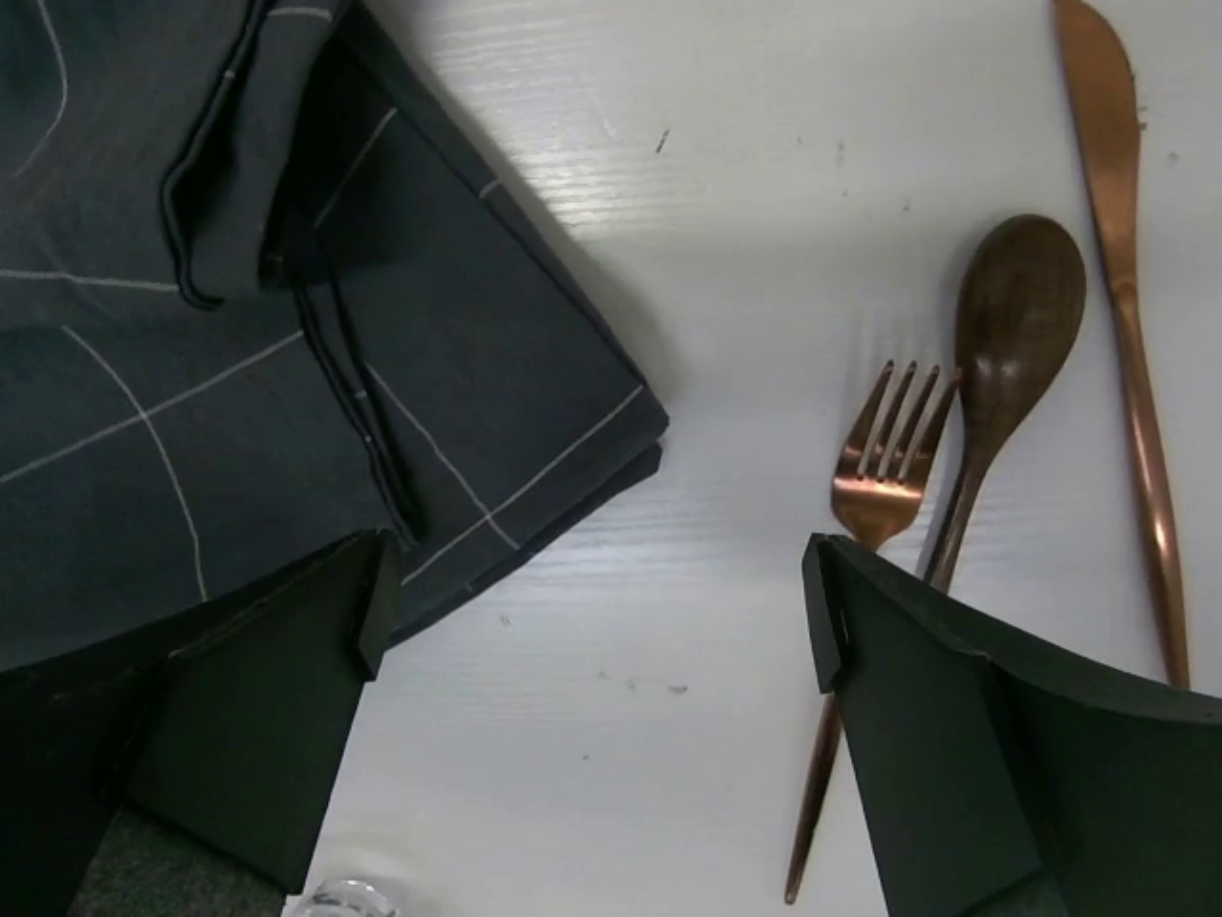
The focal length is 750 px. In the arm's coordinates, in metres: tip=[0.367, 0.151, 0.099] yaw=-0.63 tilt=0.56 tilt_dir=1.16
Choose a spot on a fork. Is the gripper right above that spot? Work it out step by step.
Fork: pixel (881, 482)
Spot straight below the gripper: (645, 439)
Gap right in the picture ≈ 0.069 m
Gap up in the picture ≈ -0.013 m
Picture right, in the arm's axes = (cos(yaw), sin(yaw)) = (cos(-0.63), sin(-0.63)) = (0.808, -0.589)
Picture up, in the arm's axes = (-sin(yaw), cos(yaw)) = (0.589, 0.808)
Move = gap right × picture right + gap up × picture up = 0.069 × (0.808, -0.589) + (-0.013) × (0.589, 0.808) = (0.048, -0.051) m
Goal = tip + move = (0.367, 0.151) + (0.048, -0.051) = (0.415, 0.100) m
Distance to move = √(0.048² + (-0.051)²) = 0.070 m
Lined up (within 0.02 m)? 0.070 ≥ 0.02, so no
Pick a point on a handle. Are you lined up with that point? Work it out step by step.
Handle: pixel (1156, 516)
Spot straight below the gripper: (645, 439)
Gap right in the picture ≈ 0.148 m
Gap up in the picture ≈ -0.021 m
Picture right, in the arm's axes = (cos(yaw), sin(yaw)) = (cos(-0.63), sin(-0.63)) = (0.808, -0.589)
Picture up, in the arm's axes = (-sin(yaw), cos(yaw)) = (0.589, 0.808)
Move = gap right × picture right + gap up × picture up = 0.148 × (0.808, -0.589) + (-0.021) × (0.589, 0.808) = (0.107, -0.104) m
Goal = tip + move = (0.367, 0.151) + (0.107, -0.104) = (0.474, 0.047) m
Distance to move = √(0.107² + (-0.104)²) = 0.149 m
Lined up (within 0.02 m)? 0.149 ≥ 0.02, so no
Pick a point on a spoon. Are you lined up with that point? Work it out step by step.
Spoon: pixel (1024, 285)
Spot straight below the gripper: (645, 439)
Gap right in the picture ≈ 0.100 m
Gap up in the picture ≈ 0.044 m
Picture right, in the arm's axes = (cos(yaw), sin(yaw)) = (cos(-0.63), sin(-0.63)) = (0.808, -0.589)
Picture up, in the arm's axes = (-sin(yaw), cos(yaw)) = (0.589, 0.808)
Move = gap right × picture right + gap up × picture up = 0.100 × (0.808, -0.589) + 0.044 × (0.589, 0.808) = (0.107, -0.023) m
Goal = tip + move = (0.367, 0.151) + (0.107, -0.023) = (0.474, 0.128) m
Distance to move = √(0.107² + (-0.023)²) = 0.109 m
Lined up (within 0.02 m)? 0.109 ≥ 0.02, so no
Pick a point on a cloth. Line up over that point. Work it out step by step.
Cloth: pixel (184, 453)
Spot straight below the gripper: (645, 439)
Gap right in the picture ≈ -0.147 m
Gap up in the picture ≈ -0.009 m
Picture right, in the arm's axes = (cos(yaw), sin(yaw)) = (cos(-0.63), sin(-0.63)) = (0.808, -0.589)
Picture up, in the arm's axes = (-sin(yaw), cos(yaw)) = (0.589, 0.808)
Move = gap right × picture right + gap up × picture up = -0.147 × (0.808, -0.589) + (-0.009) × (0.589, 0.808) = (-0.124, 0.079) m
Goal = tip + move = (0.367, 0.151) + (-0.124, 0.079) = (0.243, 0.230) m
Distance to move = √((-0.124)² + 0.079²) = 0.147 m
Lined up before the move (within 0.02 m)? 0.147 ≥ 0.02, so no
